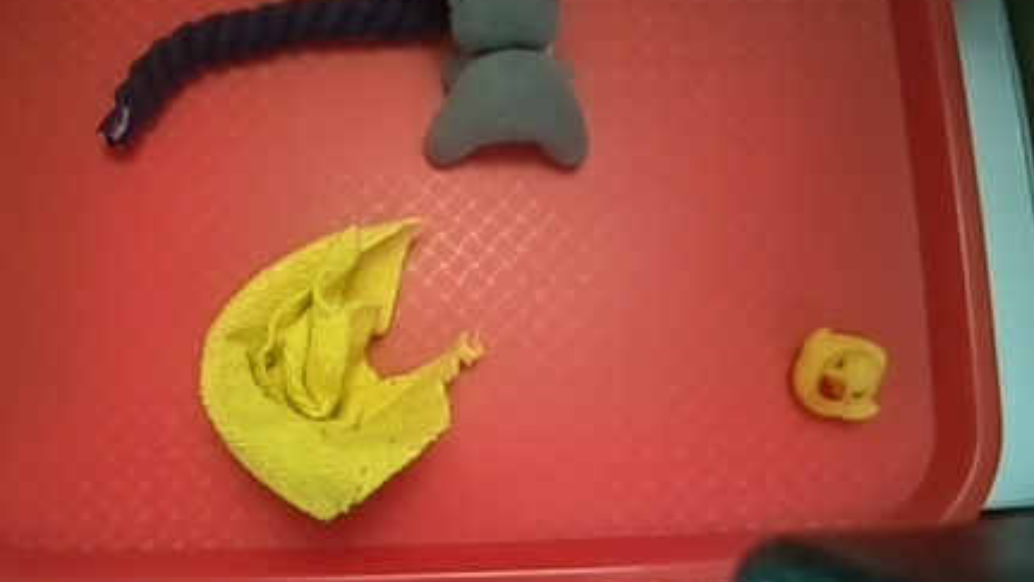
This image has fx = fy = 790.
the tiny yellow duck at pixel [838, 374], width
3.3 centimetres.
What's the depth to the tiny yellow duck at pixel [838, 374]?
29.4 centimetres.
